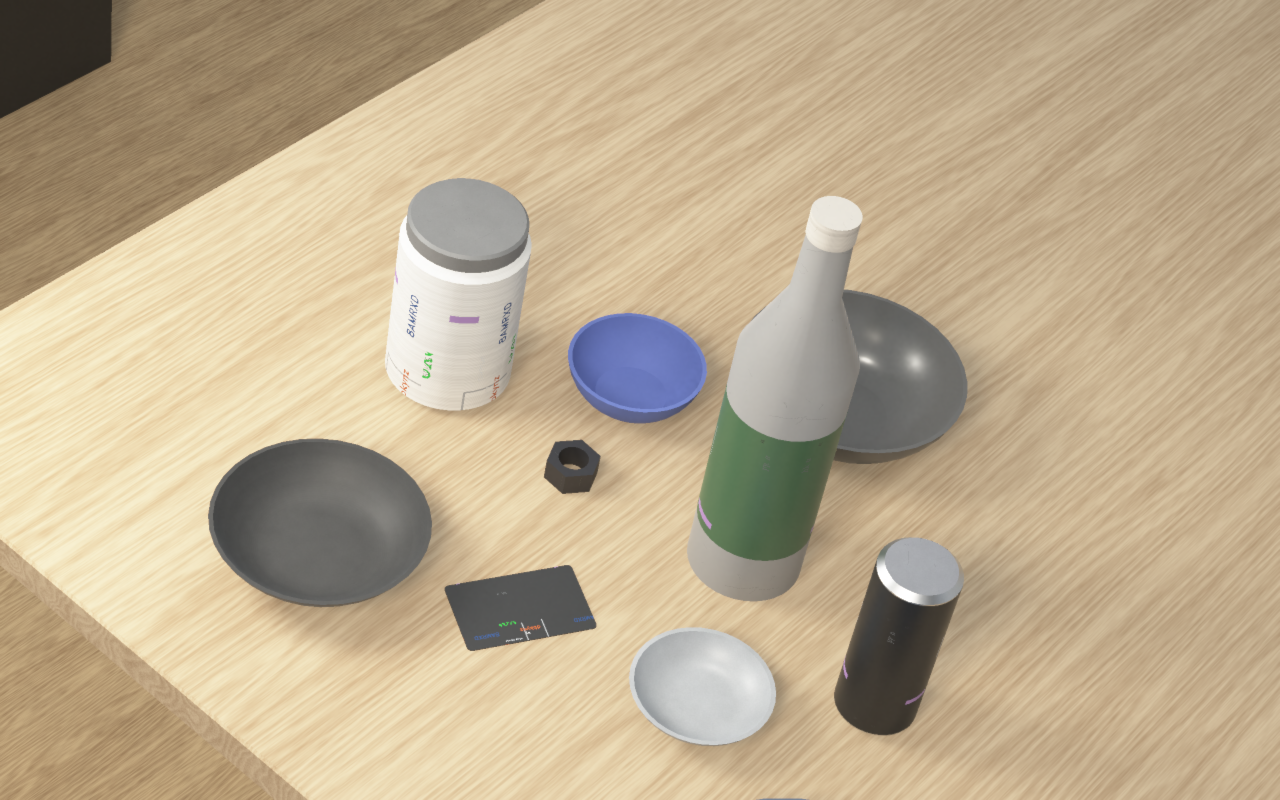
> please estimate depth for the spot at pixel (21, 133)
3.23 m
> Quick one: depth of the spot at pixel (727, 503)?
1.65 m
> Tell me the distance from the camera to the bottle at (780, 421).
1.58 m
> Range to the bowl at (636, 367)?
1.83 m
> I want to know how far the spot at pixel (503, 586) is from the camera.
1.68 m
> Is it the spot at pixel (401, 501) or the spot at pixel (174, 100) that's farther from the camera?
The spot at pixel (174, 100)
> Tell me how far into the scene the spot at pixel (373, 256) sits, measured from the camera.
1.88 m
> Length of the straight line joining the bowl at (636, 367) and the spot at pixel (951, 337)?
0.24 m
